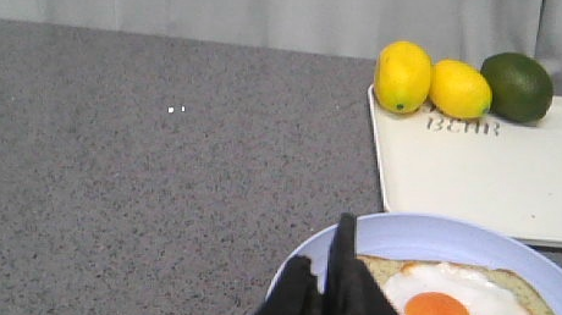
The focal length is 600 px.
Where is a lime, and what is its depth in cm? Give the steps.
Position in the image: (522, 87)
Opposite edges: (510, 53), (528, 121)
Size in pixels = √((528 - 510)² + (121 - 53)²) = 70 px
Physical size ≈ 7.6 cm
Depth = focal length × physical size / size in pixels = 600 × 7.6 / 70 = 65.1 cm
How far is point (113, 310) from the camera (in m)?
0.387
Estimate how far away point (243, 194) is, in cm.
50.2
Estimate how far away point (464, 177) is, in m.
0.560
